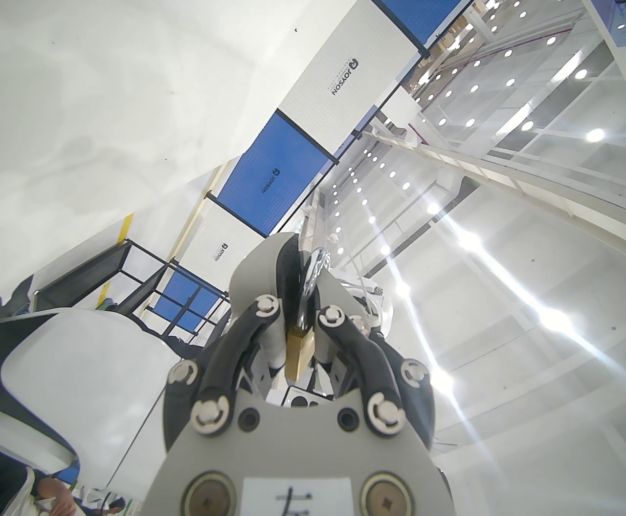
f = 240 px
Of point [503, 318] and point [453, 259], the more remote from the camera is point [453, 259].
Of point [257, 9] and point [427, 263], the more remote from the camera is point [427, 263].
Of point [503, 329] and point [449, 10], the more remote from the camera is point [503, 329].
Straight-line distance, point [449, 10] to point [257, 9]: 10.8 feet.
